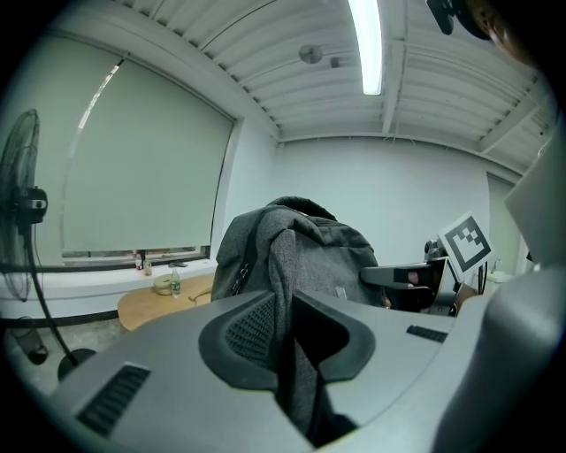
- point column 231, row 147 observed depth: 6.5 feet
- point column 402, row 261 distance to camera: 6.1 feet
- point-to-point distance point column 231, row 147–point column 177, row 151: 2.9 feet
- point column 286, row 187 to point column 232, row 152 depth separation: 3.0 feet
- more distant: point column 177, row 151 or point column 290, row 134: Point column 290, row 134
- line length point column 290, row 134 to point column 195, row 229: 9.0 feet
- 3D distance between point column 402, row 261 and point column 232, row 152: 11.3 feet
